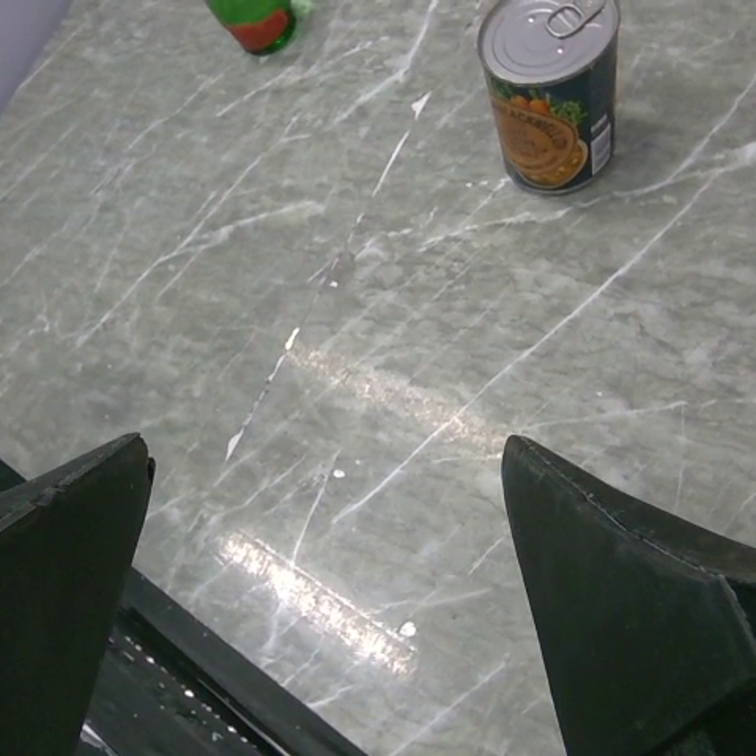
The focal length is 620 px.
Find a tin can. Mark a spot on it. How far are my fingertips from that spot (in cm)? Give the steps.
Where the fingertips would meet: pixel (323, 451), depth ≈ 14.9 cm
Tin can: pixel (548, 51), depth ≈ 33.2 cm
Forward = object depth − fingertip depth = 33.2 − 14.9 = 18.3 cm
Right of the fingertips ≈ 11.5 cm
Down from the fingertips ≈ -19.3 cm
Distance = √(forward² + right² + down²) = √(18.3² + 11.5² + (-19.3)²) = 29.0 cm
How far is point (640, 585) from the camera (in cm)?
8.0
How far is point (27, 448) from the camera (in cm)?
53.0
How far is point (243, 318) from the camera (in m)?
0.49
